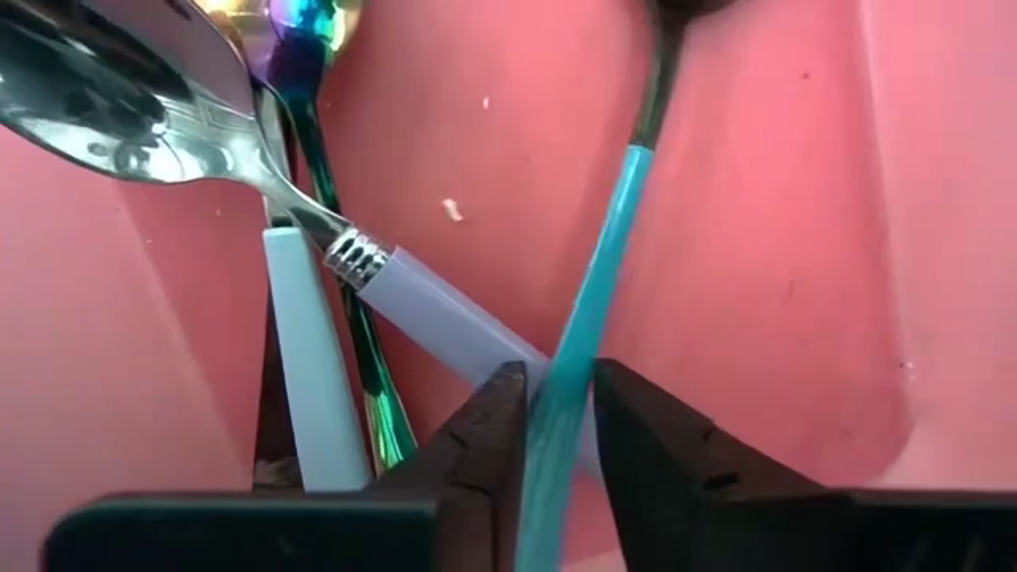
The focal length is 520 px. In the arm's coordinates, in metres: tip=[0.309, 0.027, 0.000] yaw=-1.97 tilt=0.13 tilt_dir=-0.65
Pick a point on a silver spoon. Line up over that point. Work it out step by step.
Silver spoon: at (119, 89)
Going straight down, the gripper lands at: (559, 377)
Offset right in the picture ≈ -0.073 m
Offset up in the picture ≈ 0.056 m
Picture right, in the arm's axes = (cos(yaw), sin(yaw)) = (cos(-1.97), sin(-1.97)) = (-0.389, -0.921)
Picture up, in the arm's axes = (-sin(yaw), cos(yaw)) = (0.921, -0.389)
Move = offset right * picture right + offset up * picture up = -0.073 * (-0.389, -0.921) + 0.056 * (0.921, -0.389) = (0.080, 0.045) m
Target = tip + move = (0.309, 0.027) + (0.080, 0.045) = (0.389, 0.072) m
Distance to move = sqrt(0.080^2 + 0.045^2) = 0.092 m
Lined up before the move (within 0.02 m)? 0.092 >= 0.02, so no
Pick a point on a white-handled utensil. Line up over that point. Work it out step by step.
White-handled utensil: at (310, 405)
Going straight down, the gripper lands at: (559, 377)
Offset right in the picture ≈ -0.051 m
Offset up in the picture ≈ -0.003 m
Picture right, in the arm's axes = (cos(yaw), sin(yaw)) = (cos(-1.97), sin(-1.97)) = (-0.389, -0.921)
Picture up, in the arm's axes = (-sin(yaw), cos(yaw)) = (0.921, -0.389)
Move = offset right * picture right + offset up * picture up = -0.051 * (-0.389, -0.921) + (-0.003) * (0.921, -0.389) = (0.017, 0.048) m
Target = tip + move = (0.309, 0.027) + (0.017, 0.048) = (0.326, 0.075) m
Distance to move = sqrt(0.017^2 + 0.048^2) = 0.051 m
Lined up before the move (within 0.02 m)? 0.051 >= 0.02, so no
